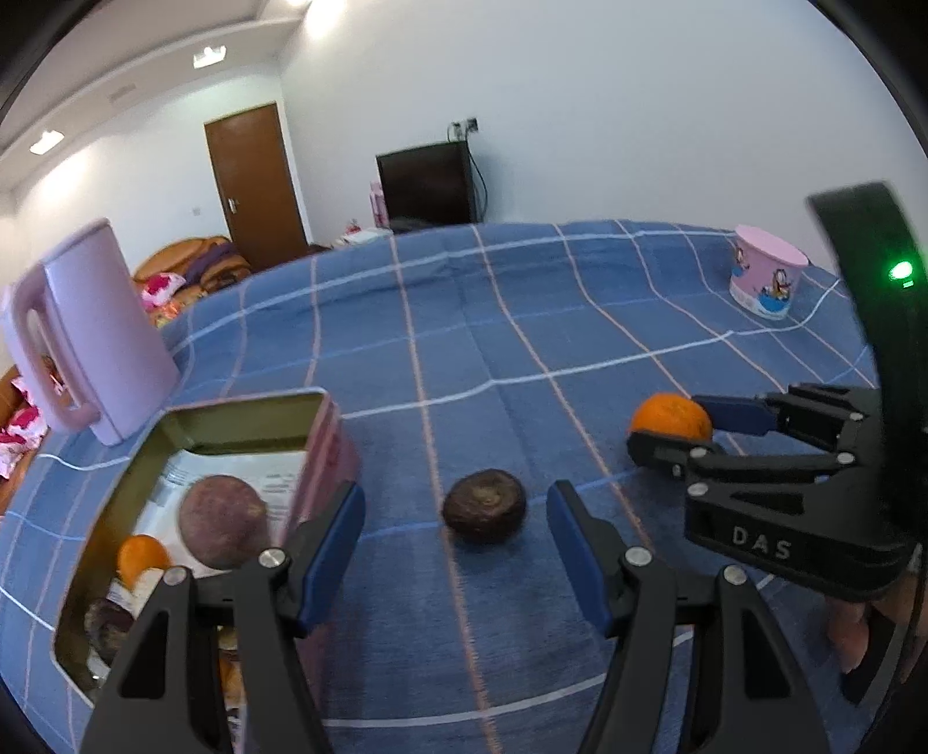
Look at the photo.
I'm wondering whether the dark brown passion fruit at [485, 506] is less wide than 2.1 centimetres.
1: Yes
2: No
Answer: 2
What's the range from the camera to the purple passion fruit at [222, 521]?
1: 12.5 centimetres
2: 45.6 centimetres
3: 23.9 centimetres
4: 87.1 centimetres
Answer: 1
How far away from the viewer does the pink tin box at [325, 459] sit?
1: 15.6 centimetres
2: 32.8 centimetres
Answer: 1
